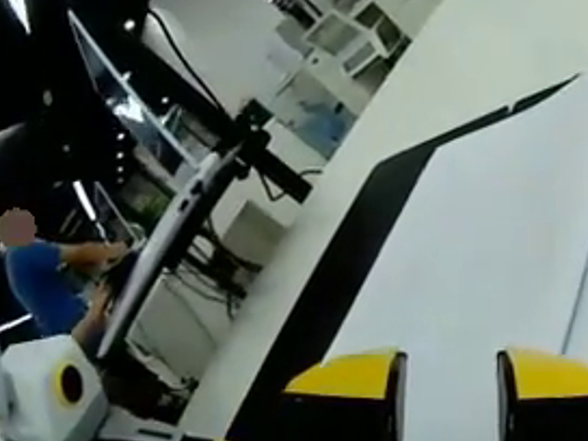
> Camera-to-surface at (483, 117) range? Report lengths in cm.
31.3 centimeters.
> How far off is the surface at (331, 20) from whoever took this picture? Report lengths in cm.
304.6 centimeters.
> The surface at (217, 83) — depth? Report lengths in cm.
439.5 centimeters.
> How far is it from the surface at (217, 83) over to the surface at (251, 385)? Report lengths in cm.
434.1 centimeters.
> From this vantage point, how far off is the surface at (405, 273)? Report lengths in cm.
27.0 centimeters.
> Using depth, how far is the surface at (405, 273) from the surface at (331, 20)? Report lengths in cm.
313.3 centimeters.
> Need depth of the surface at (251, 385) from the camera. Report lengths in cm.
37.6 centimeters.
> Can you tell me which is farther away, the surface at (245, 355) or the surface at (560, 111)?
The surface at (245, 355).
